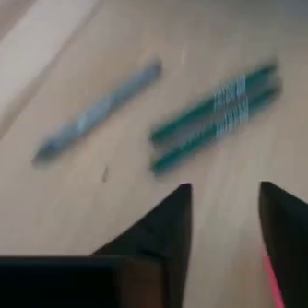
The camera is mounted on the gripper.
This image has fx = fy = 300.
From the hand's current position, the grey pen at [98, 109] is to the left.
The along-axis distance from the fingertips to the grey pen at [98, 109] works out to 6.9cm.
